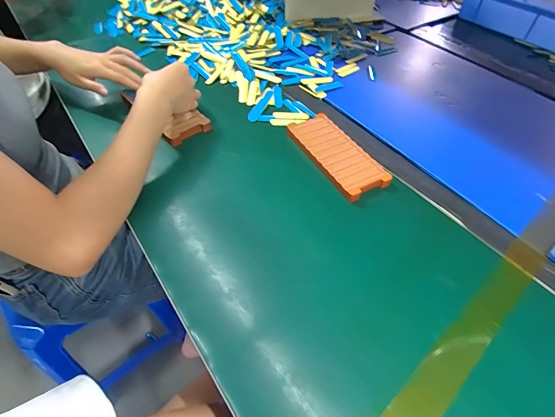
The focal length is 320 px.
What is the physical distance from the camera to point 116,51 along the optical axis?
1.892 ft

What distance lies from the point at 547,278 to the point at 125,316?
1061mm

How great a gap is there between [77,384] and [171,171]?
301 millimetres

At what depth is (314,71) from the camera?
678mm

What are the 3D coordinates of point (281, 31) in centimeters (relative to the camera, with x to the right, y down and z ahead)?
(1.0, -42.4, 76.4)

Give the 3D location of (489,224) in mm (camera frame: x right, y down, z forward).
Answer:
(279, 22, 414)

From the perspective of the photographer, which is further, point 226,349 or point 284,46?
point 284,46

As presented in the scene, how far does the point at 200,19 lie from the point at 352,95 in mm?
489

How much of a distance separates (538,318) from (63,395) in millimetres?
444

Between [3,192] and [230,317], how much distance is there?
257 mm

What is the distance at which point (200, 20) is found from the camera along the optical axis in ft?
2.72

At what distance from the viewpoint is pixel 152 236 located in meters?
0.40

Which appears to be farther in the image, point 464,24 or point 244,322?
point 464,24

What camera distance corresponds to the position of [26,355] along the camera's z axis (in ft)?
2.12

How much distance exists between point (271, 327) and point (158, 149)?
0.31 m

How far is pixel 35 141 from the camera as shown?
1.603 feet

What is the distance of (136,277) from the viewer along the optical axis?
623mm

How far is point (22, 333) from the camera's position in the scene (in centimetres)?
64.0

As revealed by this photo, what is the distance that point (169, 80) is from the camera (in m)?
0.45

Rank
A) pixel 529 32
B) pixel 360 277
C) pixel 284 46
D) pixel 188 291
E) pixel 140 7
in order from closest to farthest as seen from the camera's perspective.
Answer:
pixel 188 291 → pixel 360 277 → pixel 284 46 → pixel 529 32 → pixel 140 7

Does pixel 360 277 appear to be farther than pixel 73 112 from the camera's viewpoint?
No

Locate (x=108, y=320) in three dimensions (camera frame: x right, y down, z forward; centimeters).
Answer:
(-52.3, 34.7, 98.6)

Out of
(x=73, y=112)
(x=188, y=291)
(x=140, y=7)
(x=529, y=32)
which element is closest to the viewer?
(x=188, y=291)
